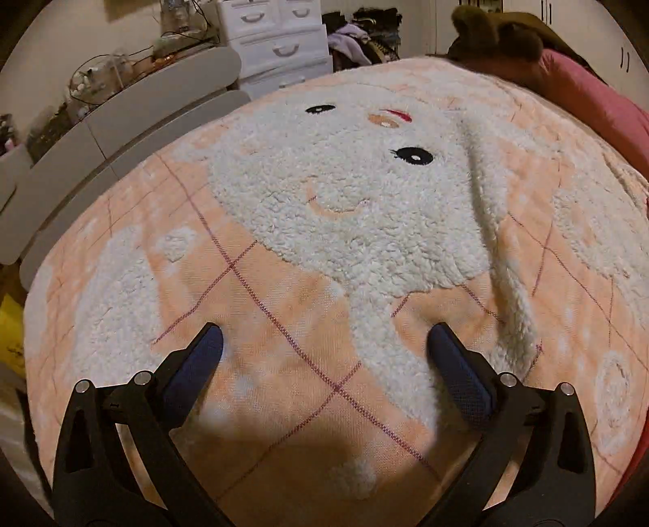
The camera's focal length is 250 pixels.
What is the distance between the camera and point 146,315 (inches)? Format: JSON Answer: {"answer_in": 4.3}
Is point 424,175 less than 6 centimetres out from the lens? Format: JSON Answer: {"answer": false}
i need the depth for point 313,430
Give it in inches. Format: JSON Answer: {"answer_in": 3.0}
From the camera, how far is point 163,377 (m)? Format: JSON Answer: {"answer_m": 0.065}
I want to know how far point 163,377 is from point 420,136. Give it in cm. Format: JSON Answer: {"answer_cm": 20.4}
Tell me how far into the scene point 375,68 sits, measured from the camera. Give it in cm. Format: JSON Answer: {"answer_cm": 27.3}
